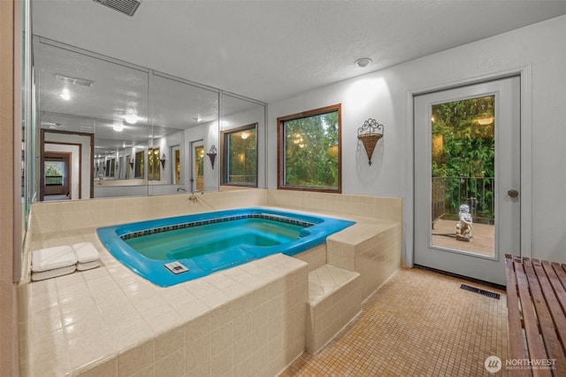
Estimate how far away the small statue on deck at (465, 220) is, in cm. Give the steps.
Edges: (465, 203), (464, 240)
Actual size ≈ 39.6 cm
Size in pixels = √((465 - 464)² + (240 - 203)²) = 37 px
Focal length ≈ 240 px
Distance = focal length × actual size / size in pixels = 240 × 39.6 / 37 = 256.9 cm
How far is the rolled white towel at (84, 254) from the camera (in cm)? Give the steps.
Edges: (84, 242), (89, 269)
Actual size ≈ 17.5 cm
Size in pixels = √((89 - 84)² + (269 - 242)²) = 27 px
Distance = focal length × actual size / size in pixels = 240 × 17.5 / 27 = 155.6 cm
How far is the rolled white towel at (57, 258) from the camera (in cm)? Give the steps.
Edges: (31, 265), (76, 256)
Actual size ≈ 27.4 cm
Size in pixels = √((76 - 31)² + (265 - 256)²) = 46 px
Distance = focal length × actual size / size in pixels = 240 × 27.4 / 46 = 143.0 cm
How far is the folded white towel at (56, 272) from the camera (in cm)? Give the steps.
Edges: (30, 277), (76, 269)
Actual size ≈ 26.5 cm
Size in pixels = √((76 - 30)² + (277 - 269)²) = 47 px
Distance = focal length × actual size / size in pixels = 240 × 26.5 / 47 = 135.3 cm
